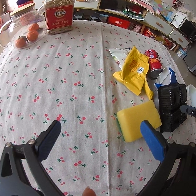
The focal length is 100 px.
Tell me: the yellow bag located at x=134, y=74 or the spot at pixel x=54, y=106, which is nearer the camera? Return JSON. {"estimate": "spot at pixel x=54, y=106"}
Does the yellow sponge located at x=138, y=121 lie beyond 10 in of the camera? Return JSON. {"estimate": false}
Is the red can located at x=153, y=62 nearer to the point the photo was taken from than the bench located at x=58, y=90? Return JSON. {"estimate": false}
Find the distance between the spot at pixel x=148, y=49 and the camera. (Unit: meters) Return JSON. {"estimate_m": 0.239}
